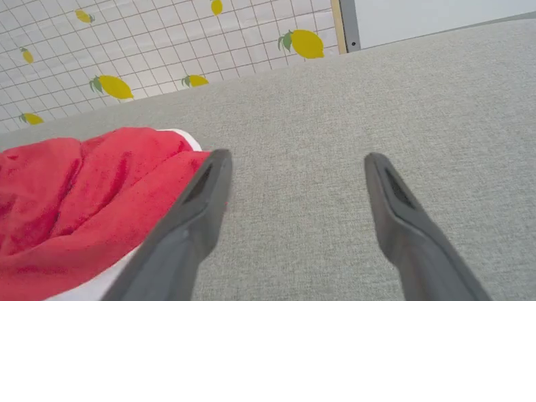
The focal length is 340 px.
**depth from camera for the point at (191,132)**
The point at (191,132) sits about 0.335 metres away.

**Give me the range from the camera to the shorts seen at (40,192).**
Around 0.238 metres.

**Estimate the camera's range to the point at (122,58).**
It's about 0.963 metres away.

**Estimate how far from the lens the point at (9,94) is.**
The point at (9,94) sits about 1.073 metres away.

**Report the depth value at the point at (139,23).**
That's 0.893 metres.

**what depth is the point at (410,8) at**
About 0.971 metres.

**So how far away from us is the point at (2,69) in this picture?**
Somewhere near 1.017 metres.

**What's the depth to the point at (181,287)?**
I'd estimate 0.074 metres.

